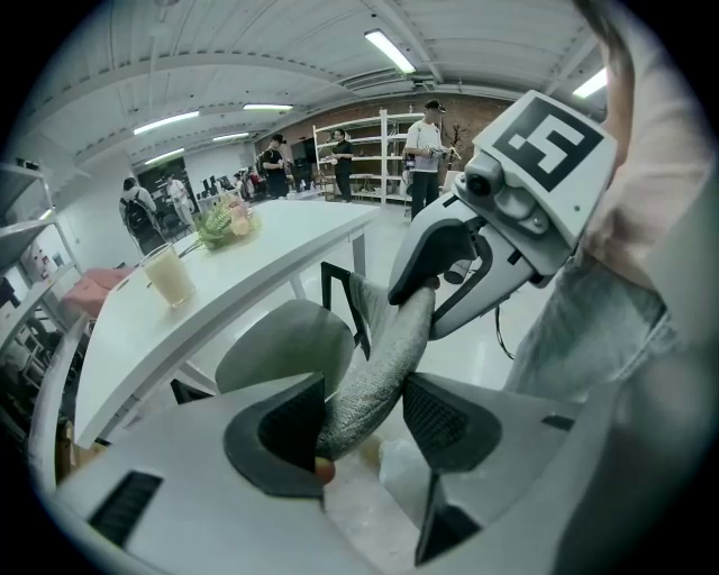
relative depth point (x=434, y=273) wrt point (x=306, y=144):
-12 ft.
